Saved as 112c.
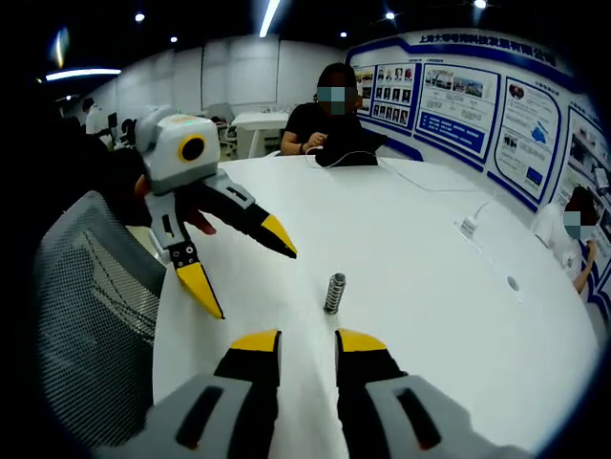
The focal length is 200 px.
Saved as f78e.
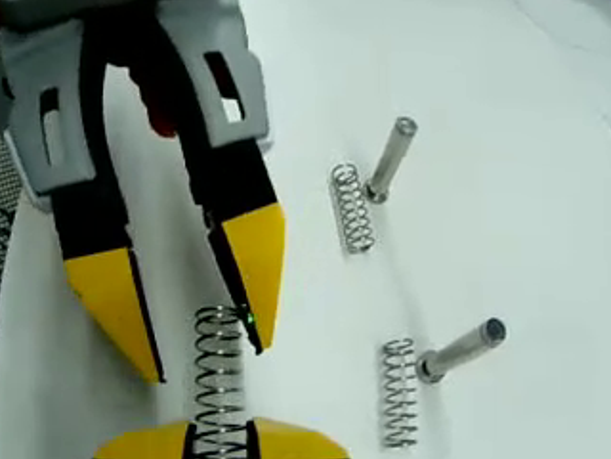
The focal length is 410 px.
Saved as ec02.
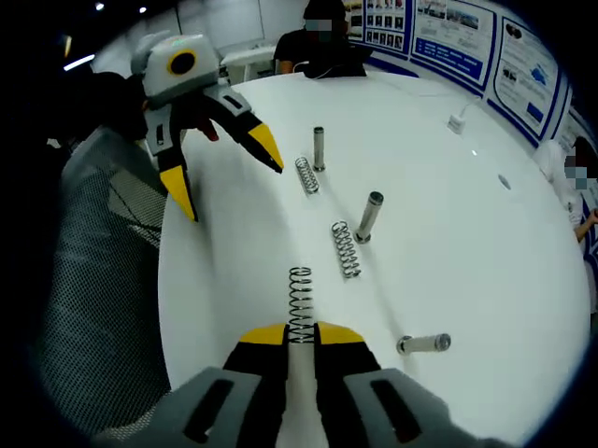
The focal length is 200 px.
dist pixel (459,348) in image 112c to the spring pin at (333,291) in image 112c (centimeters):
18.1
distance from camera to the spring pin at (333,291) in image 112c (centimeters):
19.5
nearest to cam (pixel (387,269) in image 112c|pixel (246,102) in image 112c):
pixel (387,269) in image 112c
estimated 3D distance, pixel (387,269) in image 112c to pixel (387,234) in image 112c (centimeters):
8.8
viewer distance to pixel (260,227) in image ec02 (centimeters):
19.7
